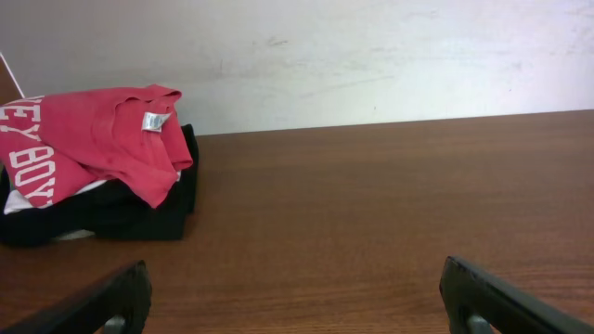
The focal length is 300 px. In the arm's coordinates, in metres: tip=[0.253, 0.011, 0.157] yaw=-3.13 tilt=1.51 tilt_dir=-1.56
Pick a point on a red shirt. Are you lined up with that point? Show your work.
Red shirt: pixel (93, 139)
Going straight down, the gripper lands: below the picture
Error right in the picture ≈ -0.257 m
Error up in the picture ≈ 0.269 m
Picture right, in the arm's axes = (cos(yaw), sin(yaw)) = (cos(-3.13), sin(-3.13)) = (-1.000, -0.012)
Picture up, in the arm's axes = (-sin(yaw), cos(yaw)) = (0.012, -1.000)
Move = error right × picture right + error up × picture up = -0.257 × (-1.000, -0.012) + 0.269 × (0.012, -1.000) = (0.260, -0.266) m
Goal = tip + move = (0.253, 0.011) + (0.260, -0.266) = (0.513, -0.255) m
Length of the move = √(0.260² + (-0.266)²) = 0.372 m
Lined up (within 0.02 m)? 0.372 ≥ 0.02, so no
